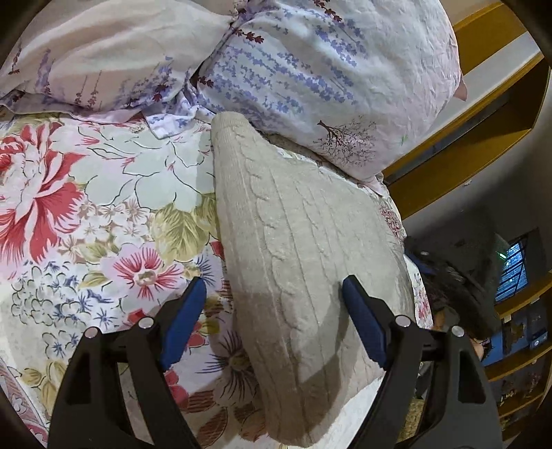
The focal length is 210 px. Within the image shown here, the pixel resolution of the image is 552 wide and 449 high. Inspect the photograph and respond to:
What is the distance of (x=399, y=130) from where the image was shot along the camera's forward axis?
27.7 cm

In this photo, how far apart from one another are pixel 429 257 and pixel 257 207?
21.9 centimetres

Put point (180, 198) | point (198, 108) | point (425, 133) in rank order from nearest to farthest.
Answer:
point (180, 198), point (198, 108), point (425, 133)

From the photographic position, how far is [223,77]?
0.172 metres

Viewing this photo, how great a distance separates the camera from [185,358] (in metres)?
0.094

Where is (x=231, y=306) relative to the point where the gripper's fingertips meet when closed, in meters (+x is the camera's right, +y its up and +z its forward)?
(-0.028, -0.019, 0.001)

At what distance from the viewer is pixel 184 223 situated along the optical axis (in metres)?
0.137

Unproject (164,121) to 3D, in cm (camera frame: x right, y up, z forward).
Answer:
(-9.7, 9.2, 15.2)

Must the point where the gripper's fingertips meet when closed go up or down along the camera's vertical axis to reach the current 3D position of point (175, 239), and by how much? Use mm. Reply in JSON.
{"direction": "up", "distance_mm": 26}

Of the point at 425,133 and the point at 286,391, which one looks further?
the point at 425,133

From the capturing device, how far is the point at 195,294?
0.097 meters

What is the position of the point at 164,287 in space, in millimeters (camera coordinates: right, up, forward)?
(-65, -36, 109)

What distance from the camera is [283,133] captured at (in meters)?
0.253

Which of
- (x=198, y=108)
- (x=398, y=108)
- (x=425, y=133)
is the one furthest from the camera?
(x=425, y=133)

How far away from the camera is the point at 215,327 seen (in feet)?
0.386

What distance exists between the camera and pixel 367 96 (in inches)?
8.43

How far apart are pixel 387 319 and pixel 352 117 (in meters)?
0.253

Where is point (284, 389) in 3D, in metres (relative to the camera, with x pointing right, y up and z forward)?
(0.005, -0.083, 0.085)

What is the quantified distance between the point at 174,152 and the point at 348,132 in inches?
9.16

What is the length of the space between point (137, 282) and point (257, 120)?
20.3 centimetres

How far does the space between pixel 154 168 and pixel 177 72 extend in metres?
0.089

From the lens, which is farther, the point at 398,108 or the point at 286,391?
the point at 398,108

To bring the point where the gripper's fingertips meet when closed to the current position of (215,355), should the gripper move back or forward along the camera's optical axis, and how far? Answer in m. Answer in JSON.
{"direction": "back", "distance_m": 0.023}

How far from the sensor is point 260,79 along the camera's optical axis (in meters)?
0.178

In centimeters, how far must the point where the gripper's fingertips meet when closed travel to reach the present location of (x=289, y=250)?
2.6

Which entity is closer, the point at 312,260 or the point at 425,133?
the point at 312,260

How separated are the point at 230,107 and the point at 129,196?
0.473 feet
